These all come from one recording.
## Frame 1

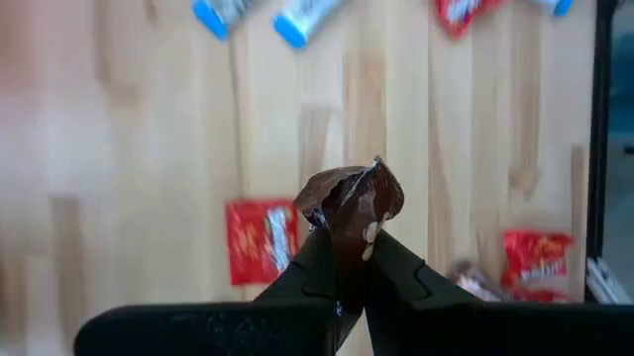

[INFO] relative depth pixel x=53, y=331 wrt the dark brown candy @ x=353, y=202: 20.4 centimeters
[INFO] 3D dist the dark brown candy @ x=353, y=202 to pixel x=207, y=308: 5.3 centimeters
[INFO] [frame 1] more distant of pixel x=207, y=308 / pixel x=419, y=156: pixel x=419, y=156
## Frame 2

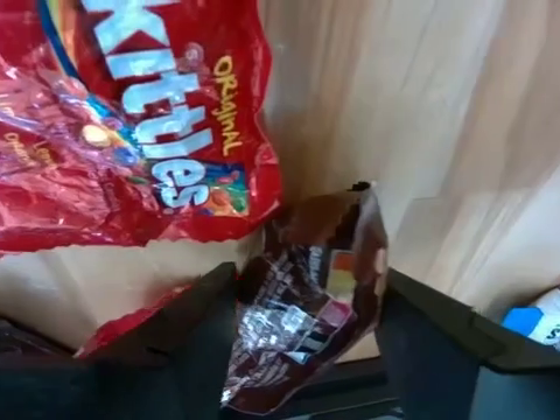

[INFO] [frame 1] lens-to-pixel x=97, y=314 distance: 29.1 centimeters
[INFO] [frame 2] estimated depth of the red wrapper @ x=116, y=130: 6.6 centimeters
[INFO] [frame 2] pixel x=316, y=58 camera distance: 7.2 centimeters
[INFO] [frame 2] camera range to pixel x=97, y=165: 7.3 centimeters
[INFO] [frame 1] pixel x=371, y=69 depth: 31.0 centimeters
